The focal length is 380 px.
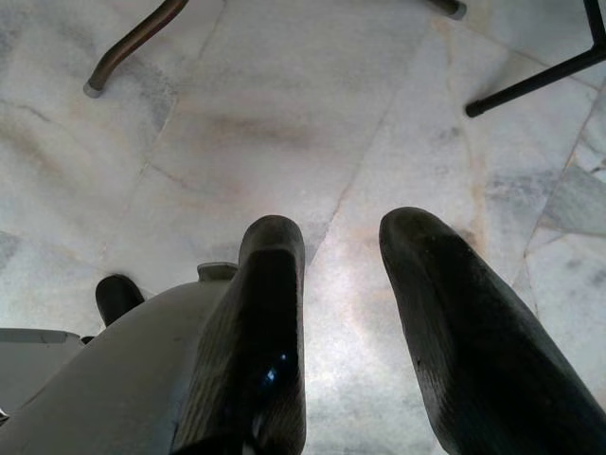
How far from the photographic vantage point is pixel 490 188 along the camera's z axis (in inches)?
25.51

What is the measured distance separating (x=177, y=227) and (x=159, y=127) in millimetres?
163

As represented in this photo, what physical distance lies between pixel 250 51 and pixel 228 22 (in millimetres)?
57

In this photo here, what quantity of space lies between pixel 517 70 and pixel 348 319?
20.13 inches

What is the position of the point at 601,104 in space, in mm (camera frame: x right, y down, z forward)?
(518, -206, 657)

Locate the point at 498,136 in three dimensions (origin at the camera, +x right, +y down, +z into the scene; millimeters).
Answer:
(335, -150, 648)

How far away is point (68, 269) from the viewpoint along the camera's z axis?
0.616 metres

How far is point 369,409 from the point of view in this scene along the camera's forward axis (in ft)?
2.082

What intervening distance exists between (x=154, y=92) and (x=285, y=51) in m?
0.221

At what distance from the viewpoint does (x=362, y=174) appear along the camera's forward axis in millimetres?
637

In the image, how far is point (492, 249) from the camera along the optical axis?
64.9 cm

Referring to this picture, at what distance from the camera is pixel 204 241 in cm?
62.5

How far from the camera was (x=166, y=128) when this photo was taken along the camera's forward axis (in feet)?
2.022

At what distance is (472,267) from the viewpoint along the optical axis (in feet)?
0.220

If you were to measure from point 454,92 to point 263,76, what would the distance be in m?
0.322

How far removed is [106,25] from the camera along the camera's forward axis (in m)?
0.608

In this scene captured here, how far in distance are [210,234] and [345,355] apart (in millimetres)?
299

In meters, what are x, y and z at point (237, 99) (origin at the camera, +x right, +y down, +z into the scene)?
(-0.105, -0.202, 0.620)
